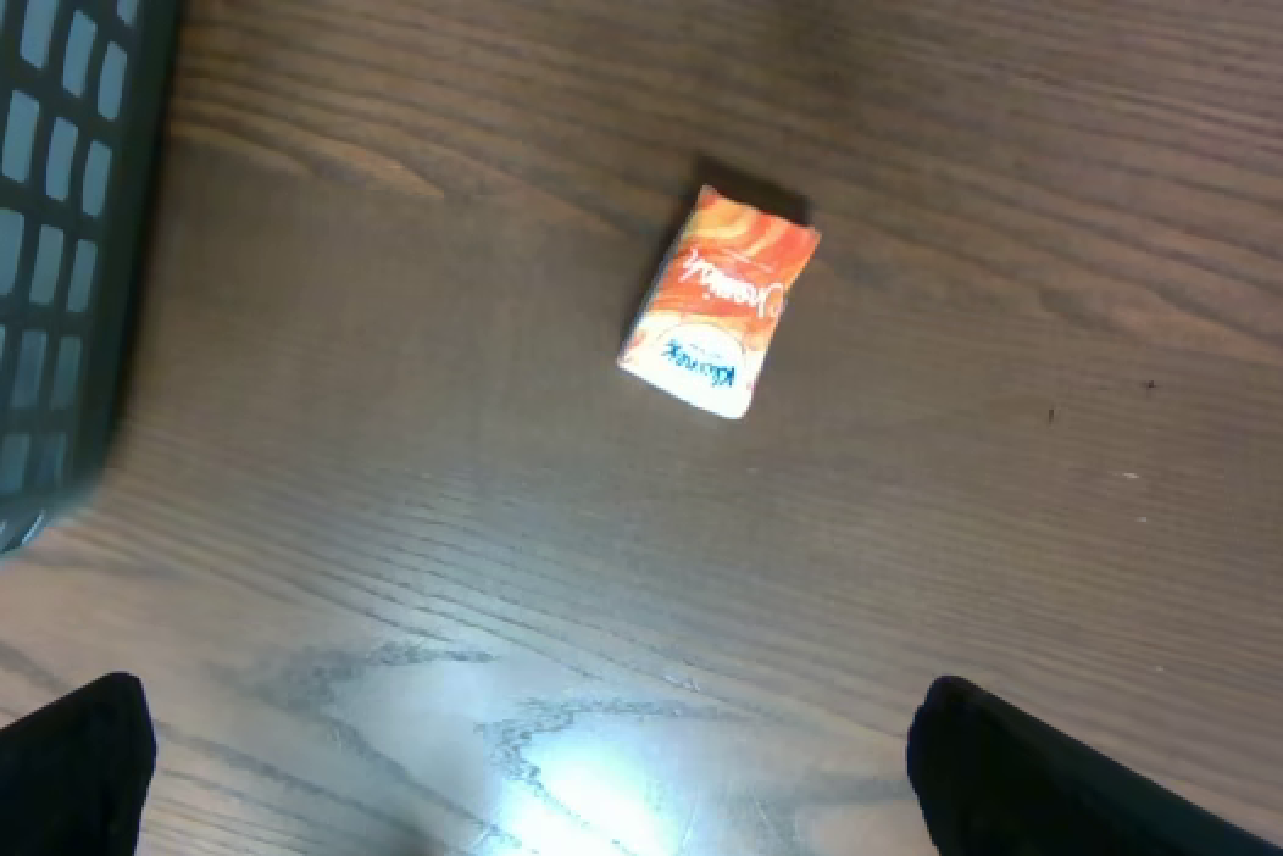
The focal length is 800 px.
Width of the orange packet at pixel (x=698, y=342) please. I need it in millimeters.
45
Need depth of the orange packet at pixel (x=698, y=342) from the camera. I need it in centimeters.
28.8
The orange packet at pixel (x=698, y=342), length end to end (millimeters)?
73
